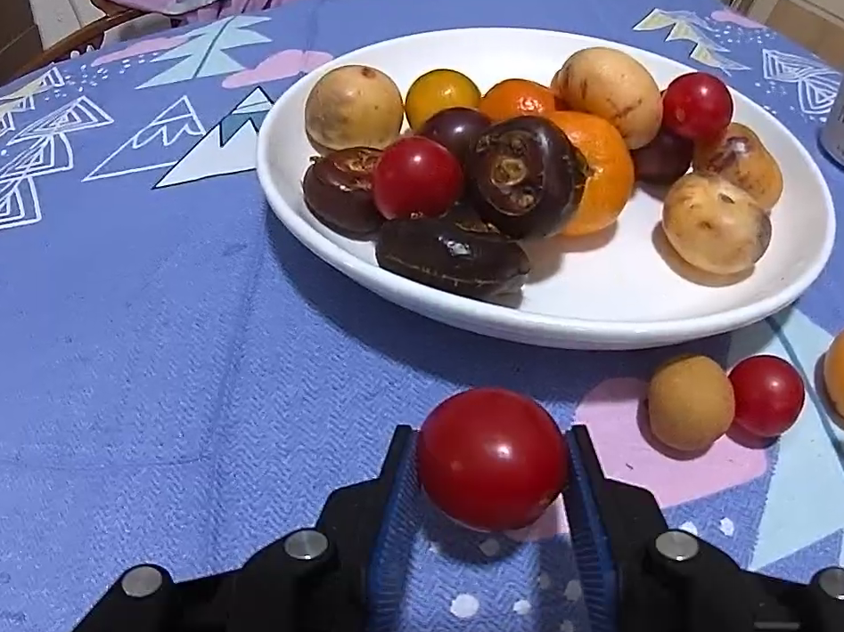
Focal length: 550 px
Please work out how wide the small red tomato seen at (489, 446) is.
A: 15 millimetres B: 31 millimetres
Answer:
B
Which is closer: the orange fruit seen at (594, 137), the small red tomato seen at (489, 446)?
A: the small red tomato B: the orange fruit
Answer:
A
